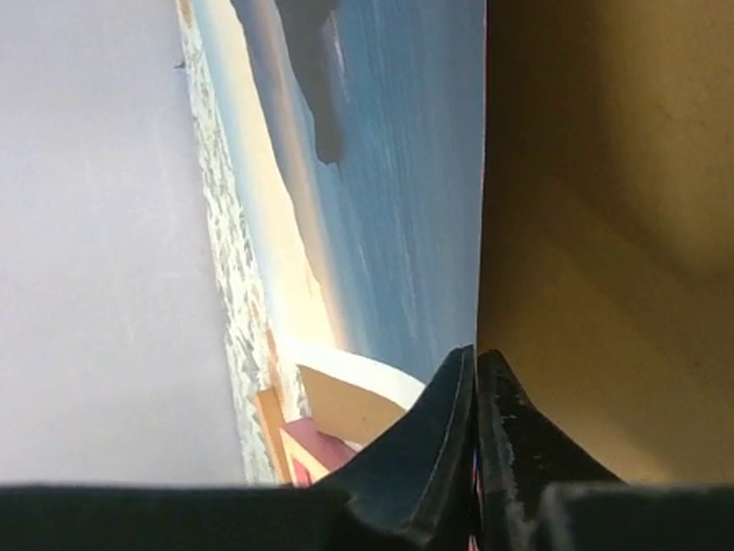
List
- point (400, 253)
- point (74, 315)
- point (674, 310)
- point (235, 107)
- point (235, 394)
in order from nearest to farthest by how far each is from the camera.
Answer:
point (674, 310), point (400, 253), point (235, 107), point (74, 315), point (235, 394)

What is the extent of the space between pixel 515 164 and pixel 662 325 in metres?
0.060

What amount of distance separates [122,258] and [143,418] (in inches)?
7.78

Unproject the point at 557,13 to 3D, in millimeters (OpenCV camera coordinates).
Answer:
(42, -58, 153)

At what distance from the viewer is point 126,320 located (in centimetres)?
70.6

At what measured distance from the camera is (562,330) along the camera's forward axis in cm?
18.1

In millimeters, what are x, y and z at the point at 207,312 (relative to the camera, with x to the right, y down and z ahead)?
(-155, 37, 740)

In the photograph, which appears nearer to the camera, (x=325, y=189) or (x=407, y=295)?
(x=407, y=295)

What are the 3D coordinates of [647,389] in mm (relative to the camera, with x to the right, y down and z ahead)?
(65, 26, 155)

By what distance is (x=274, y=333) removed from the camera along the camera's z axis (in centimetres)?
52.5

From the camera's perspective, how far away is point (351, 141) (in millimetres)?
286

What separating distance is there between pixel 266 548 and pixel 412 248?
225 mm

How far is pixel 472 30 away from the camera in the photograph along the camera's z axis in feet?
0.605

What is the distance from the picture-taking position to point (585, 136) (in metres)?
0.154

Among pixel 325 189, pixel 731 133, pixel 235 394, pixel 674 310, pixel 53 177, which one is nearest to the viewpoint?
pixel 731 133

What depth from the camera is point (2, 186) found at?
596mm

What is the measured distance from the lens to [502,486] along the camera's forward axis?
7.7 centimetres

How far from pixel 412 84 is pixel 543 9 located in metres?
0.073

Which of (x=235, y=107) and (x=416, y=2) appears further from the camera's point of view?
(x=235, y=107)

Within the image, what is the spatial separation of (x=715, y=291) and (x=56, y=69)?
0.547 meters

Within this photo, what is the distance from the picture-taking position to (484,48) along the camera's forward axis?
7.13 inches

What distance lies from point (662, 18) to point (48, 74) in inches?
20.99

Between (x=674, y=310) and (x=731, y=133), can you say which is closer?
(x=731, y=133)
